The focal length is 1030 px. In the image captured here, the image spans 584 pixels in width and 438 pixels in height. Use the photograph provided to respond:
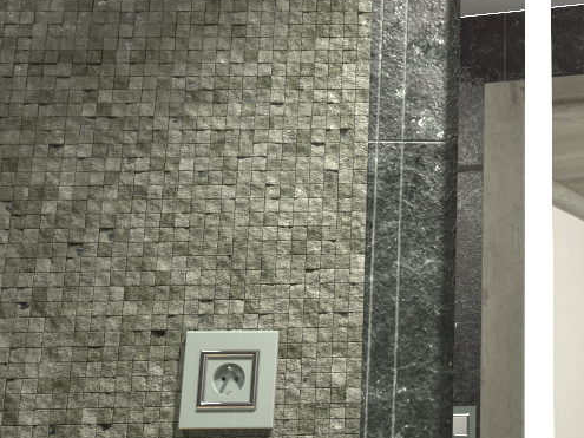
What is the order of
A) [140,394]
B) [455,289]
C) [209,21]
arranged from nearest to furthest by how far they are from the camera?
[455,289] < [140,394] < [209,21]

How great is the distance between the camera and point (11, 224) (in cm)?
159

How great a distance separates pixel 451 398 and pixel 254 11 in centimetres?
64

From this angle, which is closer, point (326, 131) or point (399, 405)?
point (399, 405)

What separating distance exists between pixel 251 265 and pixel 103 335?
8.5 inches

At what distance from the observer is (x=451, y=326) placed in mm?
1440

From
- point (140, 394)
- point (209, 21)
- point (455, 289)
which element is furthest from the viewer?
point (209, 21)

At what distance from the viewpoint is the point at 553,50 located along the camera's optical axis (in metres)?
1.45

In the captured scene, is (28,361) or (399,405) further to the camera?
(28,361)

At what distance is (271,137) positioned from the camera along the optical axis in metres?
1.54

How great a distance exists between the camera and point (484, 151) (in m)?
1.44

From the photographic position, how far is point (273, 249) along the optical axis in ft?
4.96

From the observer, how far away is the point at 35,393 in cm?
153

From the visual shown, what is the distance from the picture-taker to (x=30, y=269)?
5.15 ft

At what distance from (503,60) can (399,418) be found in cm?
52

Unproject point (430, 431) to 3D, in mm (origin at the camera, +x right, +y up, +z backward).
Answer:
(184, -289, -1416)

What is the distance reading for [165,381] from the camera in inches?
59.0

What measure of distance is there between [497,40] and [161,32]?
498mm

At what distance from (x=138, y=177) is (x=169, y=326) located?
0.22m

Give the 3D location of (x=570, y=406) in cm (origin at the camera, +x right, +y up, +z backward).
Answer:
(36, -25, -134)

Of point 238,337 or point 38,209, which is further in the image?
point 38,209

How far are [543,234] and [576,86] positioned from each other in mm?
223

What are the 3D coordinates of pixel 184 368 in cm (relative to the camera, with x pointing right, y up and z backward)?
(-14, -20, -149)
